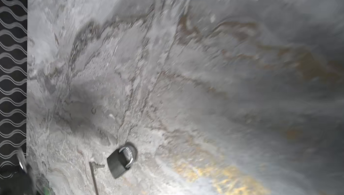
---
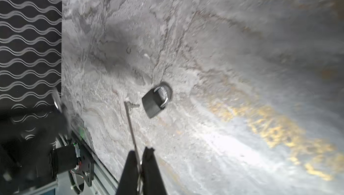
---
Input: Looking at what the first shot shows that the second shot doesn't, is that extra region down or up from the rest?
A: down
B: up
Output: B
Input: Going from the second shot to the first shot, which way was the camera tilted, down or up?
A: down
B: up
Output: B
